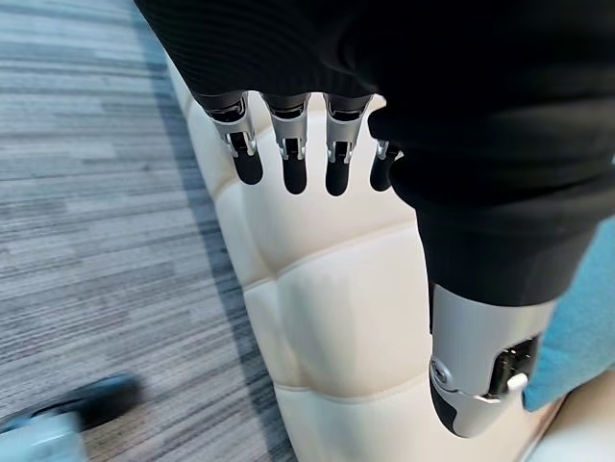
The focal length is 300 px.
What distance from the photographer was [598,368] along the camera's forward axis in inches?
15.58

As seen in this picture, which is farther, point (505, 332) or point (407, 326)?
point (407, 326)

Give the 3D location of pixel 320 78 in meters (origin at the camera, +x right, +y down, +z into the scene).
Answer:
(0.002, -0.043, 0.077)

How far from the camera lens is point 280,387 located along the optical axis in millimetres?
509

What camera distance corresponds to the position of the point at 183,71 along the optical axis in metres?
0.084

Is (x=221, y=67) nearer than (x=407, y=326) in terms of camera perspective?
Yes

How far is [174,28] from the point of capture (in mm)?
66

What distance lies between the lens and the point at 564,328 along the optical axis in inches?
15.76

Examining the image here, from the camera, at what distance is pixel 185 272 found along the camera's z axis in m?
0.605

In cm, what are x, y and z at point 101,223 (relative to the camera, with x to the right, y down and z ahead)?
(-39.1, -4.4, 55.6)

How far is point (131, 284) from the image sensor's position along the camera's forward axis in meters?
0.554

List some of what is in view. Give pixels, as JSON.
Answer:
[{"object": "sofa seat", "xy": [337, 318]}, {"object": "blue cushion", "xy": [586, 338]}]

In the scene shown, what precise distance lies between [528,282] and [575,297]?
46.1cm

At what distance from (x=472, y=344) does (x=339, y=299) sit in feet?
0.914

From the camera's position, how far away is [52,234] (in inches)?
20.39

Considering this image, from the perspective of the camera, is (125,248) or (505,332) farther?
(125,248)

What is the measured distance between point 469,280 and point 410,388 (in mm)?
316

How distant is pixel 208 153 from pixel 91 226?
248mm
